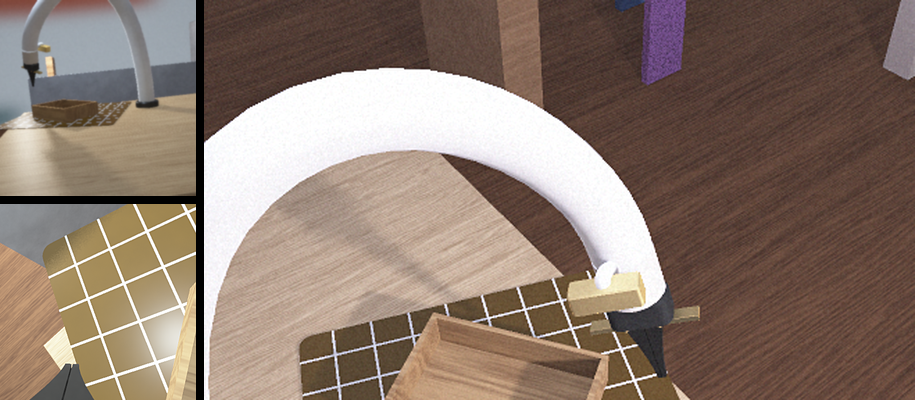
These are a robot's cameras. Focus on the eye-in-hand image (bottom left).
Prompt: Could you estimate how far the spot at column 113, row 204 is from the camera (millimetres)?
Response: Around 696 millimetres

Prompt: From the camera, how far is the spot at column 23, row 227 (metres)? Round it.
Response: Around 0.51 metres

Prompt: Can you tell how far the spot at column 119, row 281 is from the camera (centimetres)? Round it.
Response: Around 26 centimetres

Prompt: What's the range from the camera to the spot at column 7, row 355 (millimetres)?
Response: Around 1273 millimetres

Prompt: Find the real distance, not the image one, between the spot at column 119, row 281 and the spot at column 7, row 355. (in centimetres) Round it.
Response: Around 122 centimetres

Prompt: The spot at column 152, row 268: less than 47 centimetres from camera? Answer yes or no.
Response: Yes

